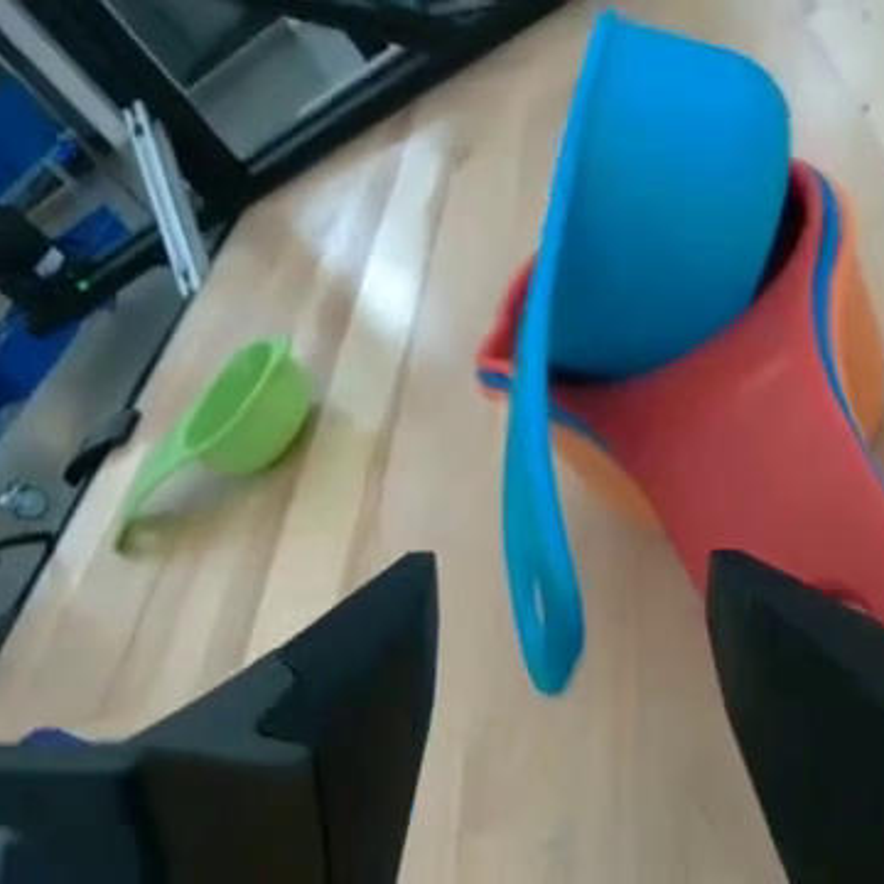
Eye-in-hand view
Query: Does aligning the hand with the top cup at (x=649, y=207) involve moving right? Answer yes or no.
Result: yes
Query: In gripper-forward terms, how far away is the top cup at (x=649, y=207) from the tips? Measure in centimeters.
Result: Close to 4.4cm.
